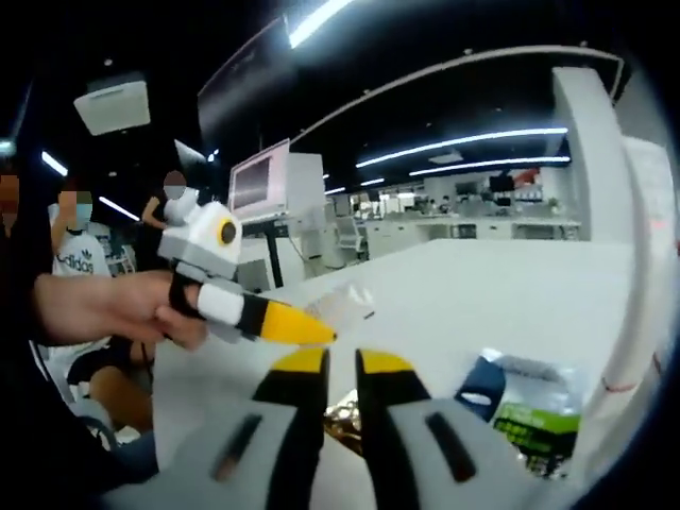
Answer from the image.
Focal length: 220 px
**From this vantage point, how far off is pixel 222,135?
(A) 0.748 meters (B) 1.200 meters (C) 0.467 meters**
A

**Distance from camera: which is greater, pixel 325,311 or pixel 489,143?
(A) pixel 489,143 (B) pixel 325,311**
A

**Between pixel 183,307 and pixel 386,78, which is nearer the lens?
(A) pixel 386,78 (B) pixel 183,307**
B

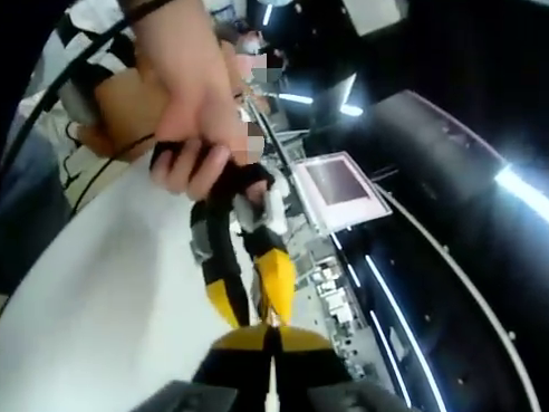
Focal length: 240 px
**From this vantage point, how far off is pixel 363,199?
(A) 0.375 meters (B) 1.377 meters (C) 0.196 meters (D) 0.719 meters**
D

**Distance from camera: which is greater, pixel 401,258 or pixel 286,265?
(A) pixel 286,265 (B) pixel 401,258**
B

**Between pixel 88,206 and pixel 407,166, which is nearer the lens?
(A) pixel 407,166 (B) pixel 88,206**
B

